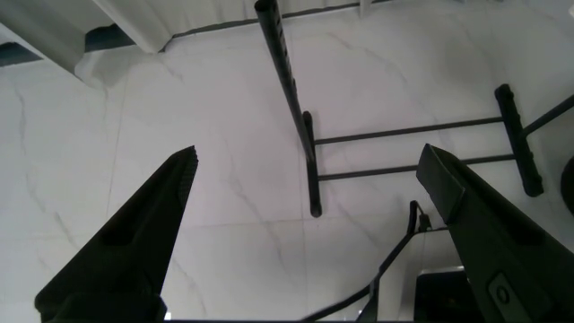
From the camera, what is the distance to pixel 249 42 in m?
1.296

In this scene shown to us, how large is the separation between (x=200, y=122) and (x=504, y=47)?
1.229 m

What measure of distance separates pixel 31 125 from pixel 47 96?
15.5cm

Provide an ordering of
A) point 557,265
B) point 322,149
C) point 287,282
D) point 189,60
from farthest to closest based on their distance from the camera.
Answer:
point 189,60
point 322,149
point 287,282
point 557,265

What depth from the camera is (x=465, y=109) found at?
3.465 feet

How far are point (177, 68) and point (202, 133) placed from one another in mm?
359

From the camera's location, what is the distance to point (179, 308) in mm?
1023

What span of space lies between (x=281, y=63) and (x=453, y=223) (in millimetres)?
353

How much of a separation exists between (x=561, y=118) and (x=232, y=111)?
1188mm

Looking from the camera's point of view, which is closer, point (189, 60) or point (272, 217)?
point (272, 217)

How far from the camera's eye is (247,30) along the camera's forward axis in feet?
4.312

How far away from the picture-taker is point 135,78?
1.344m

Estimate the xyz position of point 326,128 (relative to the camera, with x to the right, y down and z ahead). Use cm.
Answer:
(16.4, -13.6, 112.6)

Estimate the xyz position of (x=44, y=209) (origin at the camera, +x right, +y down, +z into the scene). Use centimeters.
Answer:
(-101.9, 19.2, 123.1)

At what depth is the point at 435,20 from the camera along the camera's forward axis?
1.176 metres

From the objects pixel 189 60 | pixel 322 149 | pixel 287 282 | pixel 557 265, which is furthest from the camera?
pixel 189 60

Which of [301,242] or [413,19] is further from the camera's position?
[413,19]

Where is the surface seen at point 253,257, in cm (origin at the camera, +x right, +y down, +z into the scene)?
(-10.9, 32.9, 103.5)

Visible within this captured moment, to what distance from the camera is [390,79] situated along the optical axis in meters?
1.140

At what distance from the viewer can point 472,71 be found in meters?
1.094

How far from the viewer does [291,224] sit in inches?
41.17

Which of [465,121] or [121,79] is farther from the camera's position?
[121,79]

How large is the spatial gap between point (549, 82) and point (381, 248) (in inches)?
33.52
